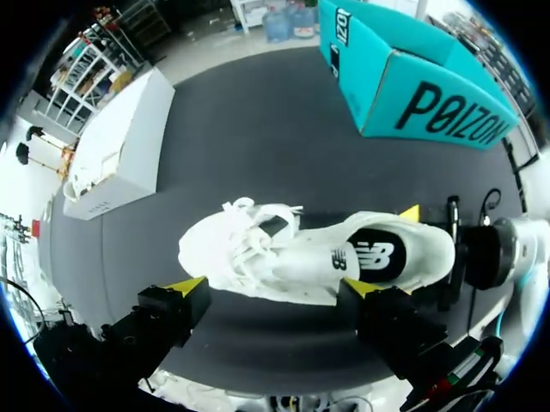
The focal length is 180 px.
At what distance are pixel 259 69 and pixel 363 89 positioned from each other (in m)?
0.246

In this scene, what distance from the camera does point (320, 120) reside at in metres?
0.256

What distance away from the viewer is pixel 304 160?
0.812ft

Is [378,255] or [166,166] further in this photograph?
[166,166]

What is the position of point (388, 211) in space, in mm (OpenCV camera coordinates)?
(155, 1, 215)

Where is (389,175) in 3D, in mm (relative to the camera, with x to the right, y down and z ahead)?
(166, -51, 223)

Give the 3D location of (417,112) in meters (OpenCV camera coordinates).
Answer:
(0.190, -0.133, 0.161)

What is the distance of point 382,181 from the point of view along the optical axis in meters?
0.224

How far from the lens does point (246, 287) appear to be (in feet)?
0.500

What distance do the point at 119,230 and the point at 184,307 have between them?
36.8cm

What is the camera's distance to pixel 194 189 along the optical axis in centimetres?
26.8

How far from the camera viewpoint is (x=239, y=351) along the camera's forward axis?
0.685 ft

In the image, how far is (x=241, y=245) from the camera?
0.516ft

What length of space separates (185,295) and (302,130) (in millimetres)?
261

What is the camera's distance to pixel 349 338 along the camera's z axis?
0.622ft

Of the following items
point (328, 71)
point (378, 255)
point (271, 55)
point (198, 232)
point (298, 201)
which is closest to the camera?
point (378, 255)

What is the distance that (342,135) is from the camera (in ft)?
0.807

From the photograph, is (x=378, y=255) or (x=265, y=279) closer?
(x=265, y=279)

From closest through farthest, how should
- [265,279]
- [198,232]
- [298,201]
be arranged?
1. [265,279]
2. [198,232]
3. [298,201]

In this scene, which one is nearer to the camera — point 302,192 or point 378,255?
point 378,255

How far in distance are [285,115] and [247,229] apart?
20.6 centimetres

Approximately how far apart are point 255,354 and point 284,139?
328 mm

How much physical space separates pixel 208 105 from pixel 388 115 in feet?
1.053
